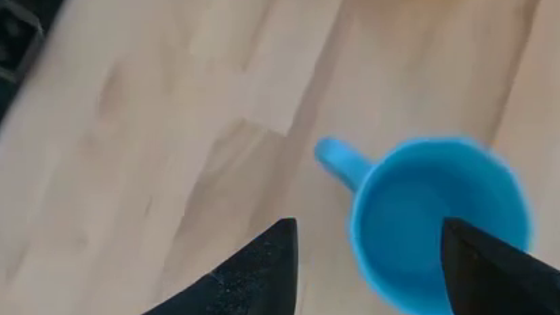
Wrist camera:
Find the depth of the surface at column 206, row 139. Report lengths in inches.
12.7 inches or so.
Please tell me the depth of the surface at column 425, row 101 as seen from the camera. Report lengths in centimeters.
Estimated at 30.8 centimeters.
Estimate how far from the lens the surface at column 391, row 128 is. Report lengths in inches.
Estimated at 12.1 inches.
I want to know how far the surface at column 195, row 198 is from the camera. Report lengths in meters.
Close to 0.317 meters.
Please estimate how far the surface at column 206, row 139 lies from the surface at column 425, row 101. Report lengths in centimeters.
I get 16.0 centimeters.
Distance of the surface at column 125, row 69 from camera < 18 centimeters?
No.
